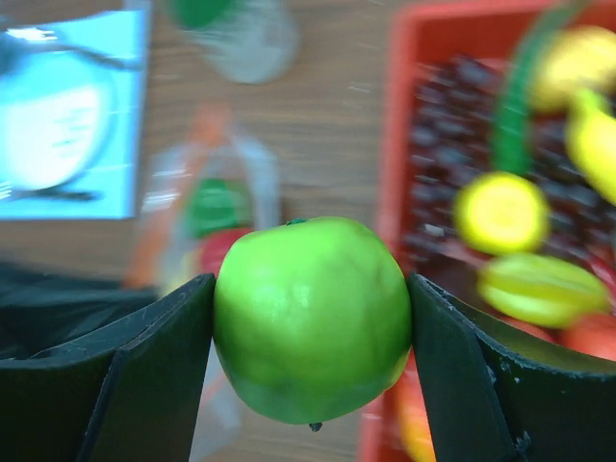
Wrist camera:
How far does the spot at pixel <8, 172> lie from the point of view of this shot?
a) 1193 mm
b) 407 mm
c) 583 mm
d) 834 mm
c
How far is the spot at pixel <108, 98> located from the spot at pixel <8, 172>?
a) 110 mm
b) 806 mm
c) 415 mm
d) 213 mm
d
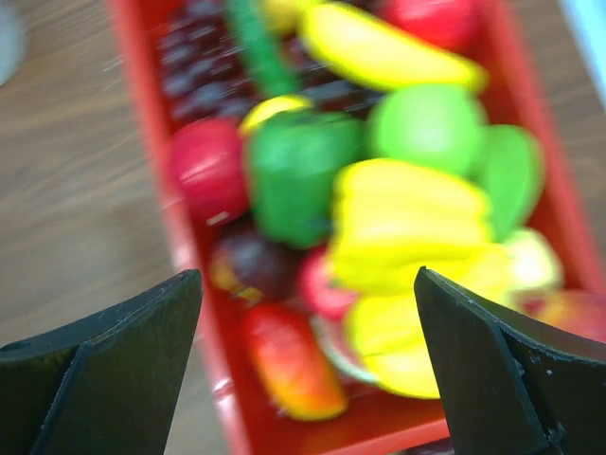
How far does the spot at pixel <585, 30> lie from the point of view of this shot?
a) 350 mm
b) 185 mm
a
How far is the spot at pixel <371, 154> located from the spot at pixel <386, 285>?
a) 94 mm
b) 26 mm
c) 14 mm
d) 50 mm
a
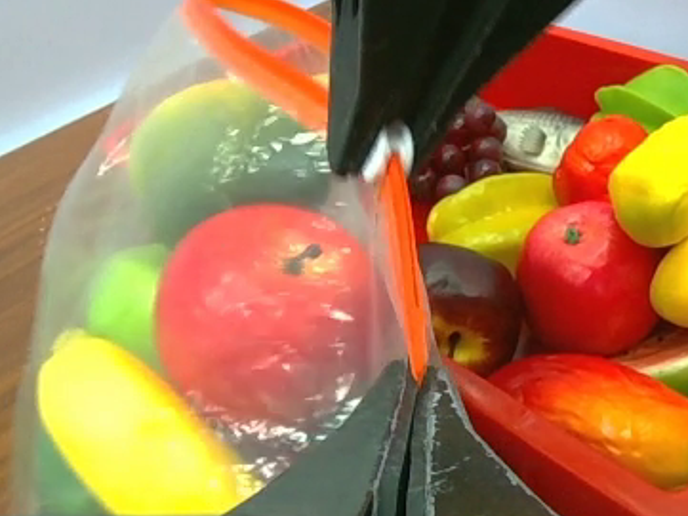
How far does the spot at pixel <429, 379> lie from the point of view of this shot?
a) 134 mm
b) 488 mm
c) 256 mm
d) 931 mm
a
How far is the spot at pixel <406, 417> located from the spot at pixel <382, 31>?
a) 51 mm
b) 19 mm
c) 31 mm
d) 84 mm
d
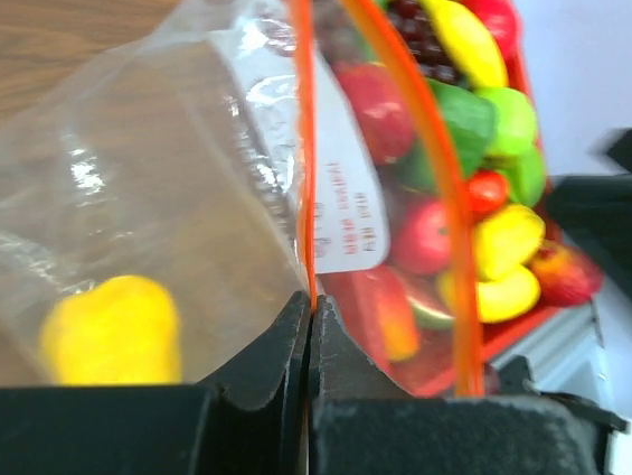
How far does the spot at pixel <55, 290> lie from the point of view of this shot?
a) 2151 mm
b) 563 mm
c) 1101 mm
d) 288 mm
d
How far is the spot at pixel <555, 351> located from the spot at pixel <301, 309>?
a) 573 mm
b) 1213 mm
a
